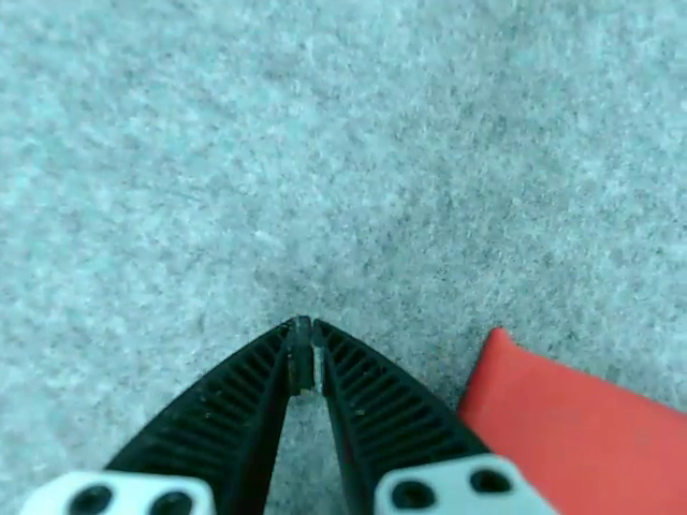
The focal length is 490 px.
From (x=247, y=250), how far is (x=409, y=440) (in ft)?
0.207

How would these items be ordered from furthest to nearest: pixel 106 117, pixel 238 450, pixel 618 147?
pixel 618 147 → pixel 106 117 → pixel 238 450

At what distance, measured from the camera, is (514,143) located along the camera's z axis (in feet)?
0.453

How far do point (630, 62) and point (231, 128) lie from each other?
11.7cm

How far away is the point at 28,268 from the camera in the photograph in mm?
118

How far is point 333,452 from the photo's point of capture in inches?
5.43

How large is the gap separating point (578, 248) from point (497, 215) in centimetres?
2.9

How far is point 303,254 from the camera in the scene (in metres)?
0.130

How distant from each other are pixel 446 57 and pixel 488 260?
57mm

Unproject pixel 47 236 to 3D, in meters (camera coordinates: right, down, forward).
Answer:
(-0.068, -0.004, 0.118)

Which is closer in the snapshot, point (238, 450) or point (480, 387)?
point (238, 450)

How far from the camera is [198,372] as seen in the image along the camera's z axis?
12.8 cm

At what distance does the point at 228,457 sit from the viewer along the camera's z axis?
0.084 m

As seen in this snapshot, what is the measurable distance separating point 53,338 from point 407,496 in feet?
0.305

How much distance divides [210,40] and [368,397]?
91mm

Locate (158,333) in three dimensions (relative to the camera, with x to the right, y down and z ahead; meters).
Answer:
(-0.044, 0.021, 0.125)

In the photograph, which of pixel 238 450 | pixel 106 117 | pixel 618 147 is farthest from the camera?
pixel 618 147

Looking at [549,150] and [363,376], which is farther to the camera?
[549,150]

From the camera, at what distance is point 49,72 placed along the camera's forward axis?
11.4cm

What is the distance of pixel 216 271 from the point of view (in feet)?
0.413

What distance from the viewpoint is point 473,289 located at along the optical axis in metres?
0.142

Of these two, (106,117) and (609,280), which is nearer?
(106,117)

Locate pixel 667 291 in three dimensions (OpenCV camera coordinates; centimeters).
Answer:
(10.7, 1.3, 15.5)
